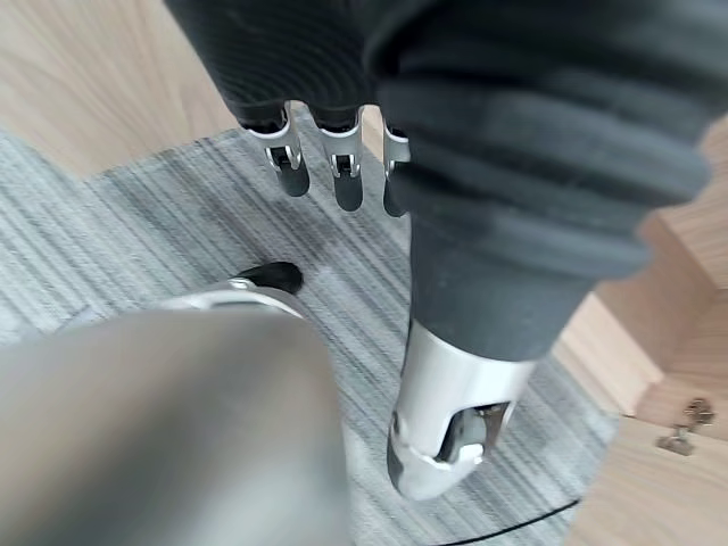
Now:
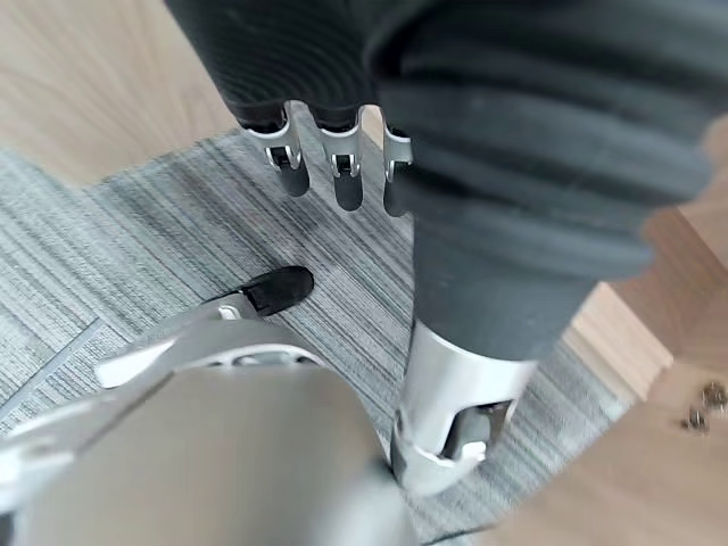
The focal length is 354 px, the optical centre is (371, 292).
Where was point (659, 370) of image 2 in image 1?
[647, 386]
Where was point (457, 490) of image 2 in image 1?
[437, 503]
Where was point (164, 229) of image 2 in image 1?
[159, 222]
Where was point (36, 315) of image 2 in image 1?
[29, 299]
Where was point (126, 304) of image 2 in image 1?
[117, 293]
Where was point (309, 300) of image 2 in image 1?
[297, 298]
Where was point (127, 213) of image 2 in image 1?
[126, 206]
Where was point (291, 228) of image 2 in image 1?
[284, 227]
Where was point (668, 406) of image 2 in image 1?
[656, 423]
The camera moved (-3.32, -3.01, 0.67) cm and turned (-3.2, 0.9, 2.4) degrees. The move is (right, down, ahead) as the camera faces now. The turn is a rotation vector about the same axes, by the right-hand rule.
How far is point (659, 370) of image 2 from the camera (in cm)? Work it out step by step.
In image 1: (647, 386)
Lens distortion: small
Corrected for the turn = (647, 386) rotated by (3.2, -0.9, -2.4) degrees = (638, 353)
Shift in x = 638 - 659 = -21 px
Pixels from centre = 638 - 371 = 267 px
Depth = (focal length × move right - pixels from centre × move ahead) / shift = (354 × (-3.32) - 267 × 0.67) / (-21) = (-1175.28 - 178.89) / (-21) = -1354.17 / (-21) = 64.5 cm
